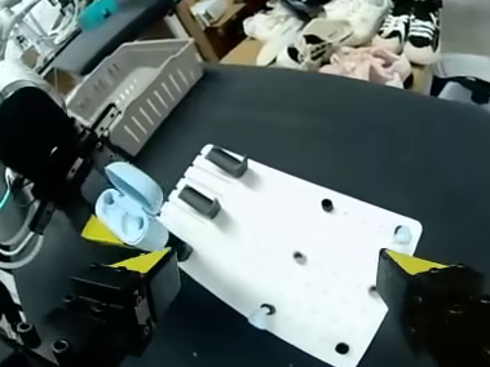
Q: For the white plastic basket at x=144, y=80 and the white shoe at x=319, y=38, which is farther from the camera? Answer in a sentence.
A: Of the white plastic basket at x=144, y=80 and the white shoe at x=319, y=38, the one sitting further away is the white shoe.
